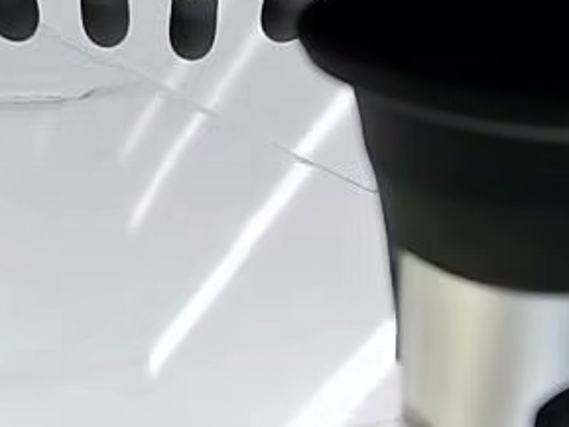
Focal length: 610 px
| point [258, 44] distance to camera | 0.707 meters |
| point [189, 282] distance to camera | 0.889 meters |
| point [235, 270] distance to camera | 0.896 meters |
